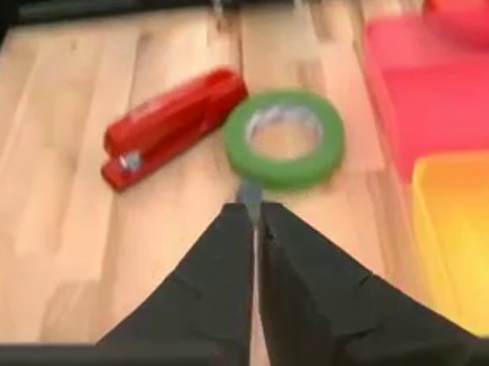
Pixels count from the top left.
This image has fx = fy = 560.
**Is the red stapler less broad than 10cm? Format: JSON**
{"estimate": true}

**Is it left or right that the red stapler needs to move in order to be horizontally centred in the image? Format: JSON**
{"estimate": "right"}

